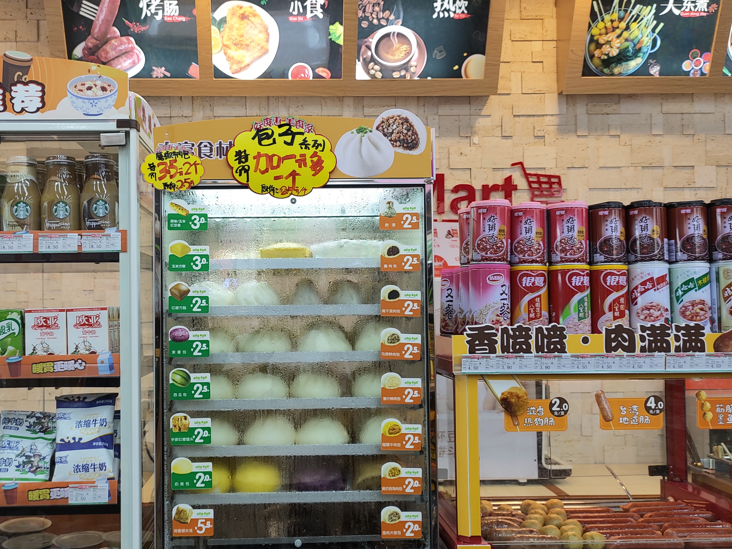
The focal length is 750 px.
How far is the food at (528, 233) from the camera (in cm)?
125.5
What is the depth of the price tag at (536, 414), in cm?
116.0
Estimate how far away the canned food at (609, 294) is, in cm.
125.7
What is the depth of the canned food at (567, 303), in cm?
128.5
